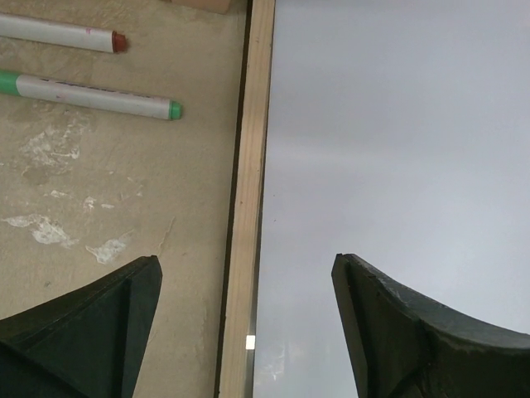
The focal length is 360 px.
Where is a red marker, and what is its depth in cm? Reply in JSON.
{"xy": [50, 33], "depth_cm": 20.9}
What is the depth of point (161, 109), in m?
0.22
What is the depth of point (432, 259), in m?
0.29
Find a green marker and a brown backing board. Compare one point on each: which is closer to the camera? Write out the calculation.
Green marker: at (14, 83), depth ≈ 20.3 cm
Brown backing board: at (240, 302), depth ≈ 22.9 cm
Depths: 20.3 < 22.9
Answer: green marker
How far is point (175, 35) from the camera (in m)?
0.24
